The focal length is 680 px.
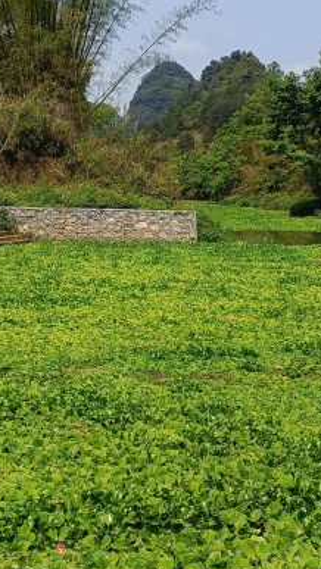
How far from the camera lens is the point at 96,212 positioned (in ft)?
65.0

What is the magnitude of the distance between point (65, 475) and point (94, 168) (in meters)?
19.8

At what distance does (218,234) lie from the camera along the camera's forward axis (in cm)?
2192

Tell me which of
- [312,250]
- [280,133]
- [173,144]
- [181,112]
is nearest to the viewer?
[312,250]

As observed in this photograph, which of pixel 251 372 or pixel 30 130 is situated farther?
pixel 30 130

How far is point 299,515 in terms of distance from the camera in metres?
3.61

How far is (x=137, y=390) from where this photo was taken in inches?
224

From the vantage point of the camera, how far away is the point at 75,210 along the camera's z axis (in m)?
19.7

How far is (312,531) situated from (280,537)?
0.19 m

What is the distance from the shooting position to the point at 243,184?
136 ft

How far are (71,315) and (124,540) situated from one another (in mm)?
5653

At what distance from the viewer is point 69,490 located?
386cm

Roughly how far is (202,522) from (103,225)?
1673cm

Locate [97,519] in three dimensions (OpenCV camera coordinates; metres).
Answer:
(-0.33, 1.25, 3.58)

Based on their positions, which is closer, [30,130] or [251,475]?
[251,475]

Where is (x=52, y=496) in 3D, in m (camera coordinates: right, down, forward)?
(-0.60, 1.19, 3.82)

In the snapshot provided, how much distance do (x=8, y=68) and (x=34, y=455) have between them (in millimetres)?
21491

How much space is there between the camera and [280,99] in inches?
1226

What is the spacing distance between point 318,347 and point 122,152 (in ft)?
57.6

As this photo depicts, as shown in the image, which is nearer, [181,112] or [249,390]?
[249,390]

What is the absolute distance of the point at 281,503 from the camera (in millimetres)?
3760

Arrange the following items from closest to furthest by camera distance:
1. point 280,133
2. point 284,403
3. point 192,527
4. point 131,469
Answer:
point 192,527
point 131,469
point 284,403
point 280,133

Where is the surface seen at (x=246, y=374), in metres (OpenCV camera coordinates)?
(0.81, 0.85, 6.33)
